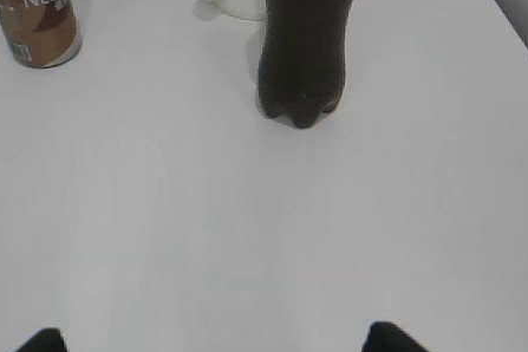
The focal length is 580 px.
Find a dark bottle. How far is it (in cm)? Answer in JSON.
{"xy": [300, 73], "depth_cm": 36.1}
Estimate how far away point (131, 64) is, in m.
0.443
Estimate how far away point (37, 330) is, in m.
0.313
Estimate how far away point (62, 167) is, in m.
0.383
